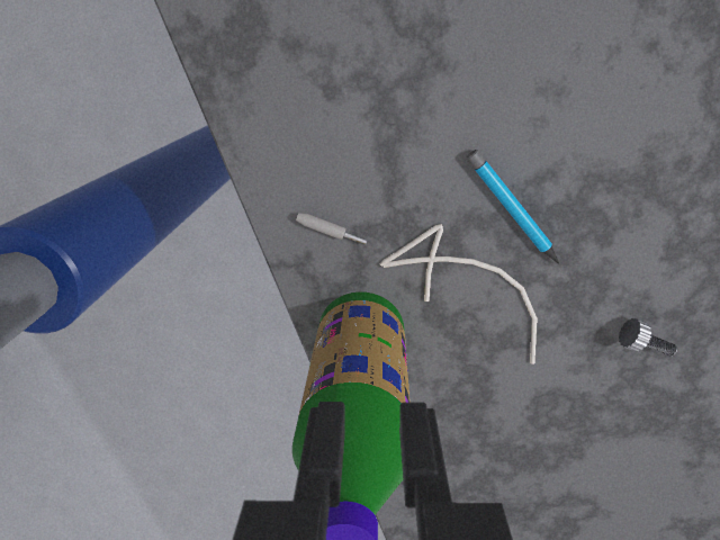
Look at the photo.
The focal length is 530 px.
How much is the distance from the pen seen at 511,204 to the plug seen at 326,227 (cm)? Reply in plain English.
=> The estimated distance from the plug seen at 326,227 to the pen seen at 511,204 is 13.3 centimeters.
Which is closer: the bottle seen at 371,399, the bolt seen at 641,338? Reply in plain English.
=> Measured from the camera, the closer of the bottle seen at 371,399 and the bolt seen at 641,338 is the bottle.
how far apart the bolt seen at 641,338 and the bottle seen at 371,399
I need it in cm. Reply in plain English.
=> The estimated distance from the bottle seen at 371,399 to the bolt seen at 641,338 is 23.0 centimeters.
What's the distance from my viewpoint to the pen seen at 511,204 (cm)? Reply in plain English.
=> The range from the camera to the pen seen at 511,204 is 37.5 centimeters.
Tell me how far into the scene the point at 272,129 sits, measured from the camera. I need it in cm. Reply in plain English.
=> Along the camera's viewing axis, the point at 272,129 is 37.1 centimeters out.
